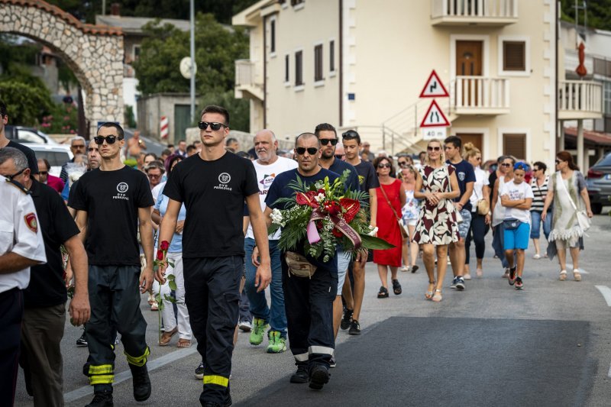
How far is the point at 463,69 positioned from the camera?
4003cm

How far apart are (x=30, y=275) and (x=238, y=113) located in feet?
169

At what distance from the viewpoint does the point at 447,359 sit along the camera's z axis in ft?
30.4

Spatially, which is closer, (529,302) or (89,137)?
(529,302)

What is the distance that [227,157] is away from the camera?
759 cm

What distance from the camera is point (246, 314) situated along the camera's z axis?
1129cm

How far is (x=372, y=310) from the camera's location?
12727 mm

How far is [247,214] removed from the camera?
9516 mm

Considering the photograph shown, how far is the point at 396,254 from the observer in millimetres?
14164

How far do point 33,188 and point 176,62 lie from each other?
57648 mm

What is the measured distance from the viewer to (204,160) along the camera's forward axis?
24.9 ft

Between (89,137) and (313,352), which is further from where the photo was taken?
(89,137)

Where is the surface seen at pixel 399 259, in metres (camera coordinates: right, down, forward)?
(1.24, 0.74, 14.17)

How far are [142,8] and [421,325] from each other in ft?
230

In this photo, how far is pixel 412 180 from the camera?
19.5m

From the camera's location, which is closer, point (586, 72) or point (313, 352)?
point (313, 352)

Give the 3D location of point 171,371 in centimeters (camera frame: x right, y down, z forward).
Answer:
(-113, 141, 898)

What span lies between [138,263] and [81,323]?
1368mm

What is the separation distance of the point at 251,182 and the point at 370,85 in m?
32.0

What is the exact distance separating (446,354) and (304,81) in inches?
1355

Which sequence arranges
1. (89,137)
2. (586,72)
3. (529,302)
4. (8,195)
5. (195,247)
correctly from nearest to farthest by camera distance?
(8,195) < (195,247) < (529,302) < (89,137) < (586,72)

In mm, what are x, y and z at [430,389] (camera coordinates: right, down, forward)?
(940, 1397, 8023)

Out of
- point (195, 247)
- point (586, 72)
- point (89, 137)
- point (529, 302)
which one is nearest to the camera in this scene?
point (195, 247)
